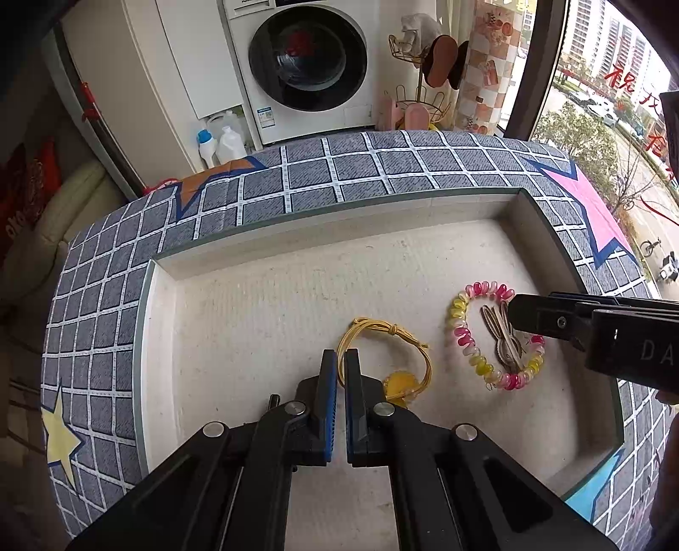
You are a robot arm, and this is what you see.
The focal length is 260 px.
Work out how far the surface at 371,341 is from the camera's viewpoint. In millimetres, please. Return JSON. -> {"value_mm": 147}
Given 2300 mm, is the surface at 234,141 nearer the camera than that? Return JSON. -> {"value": true}
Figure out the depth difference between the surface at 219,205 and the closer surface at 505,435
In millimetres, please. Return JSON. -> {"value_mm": 98}
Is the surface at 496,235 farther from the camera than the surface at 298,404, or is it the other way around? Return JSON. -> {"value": "surface at 496,235"}
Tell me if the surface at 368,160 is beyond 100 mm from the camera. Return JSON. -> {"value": true}
